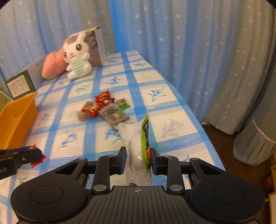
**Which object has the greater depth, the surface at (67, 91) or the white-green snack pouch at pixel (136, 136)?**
The surface at (67, 91), by depth.

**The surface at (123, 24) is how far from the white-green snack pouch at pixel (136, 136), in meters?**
Estimated: 0.731 m.

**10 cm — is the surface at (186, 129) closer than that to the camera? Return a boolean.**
false

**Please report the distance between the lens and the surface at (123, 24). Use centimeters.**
Roughly 63.1 cm.

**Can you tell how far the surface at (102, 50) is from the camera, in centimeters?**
Looks like 57.5 cm.

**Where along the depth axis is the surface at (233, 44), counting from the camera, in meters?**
That's 0.607 m.

